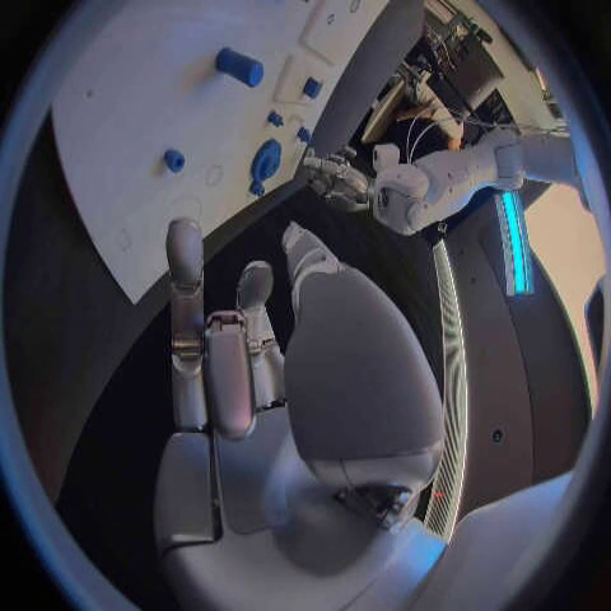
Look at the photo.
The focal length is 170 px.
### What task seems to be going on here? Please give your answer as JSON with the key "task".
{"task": "a robot appears to be handling or sorting blue parts on a white surface"}

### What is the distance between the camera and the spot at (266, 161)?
0.7 ft

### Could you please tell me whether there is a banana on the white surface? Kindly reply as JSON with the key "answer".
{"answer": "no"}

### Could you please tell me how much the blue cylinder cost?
I'm sorry, but I can't tell its price from a photo.

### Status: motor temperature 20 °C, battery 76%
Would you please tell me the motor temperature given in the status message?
20 °C

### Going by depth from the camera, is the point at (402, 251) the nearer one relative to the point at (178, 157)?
No

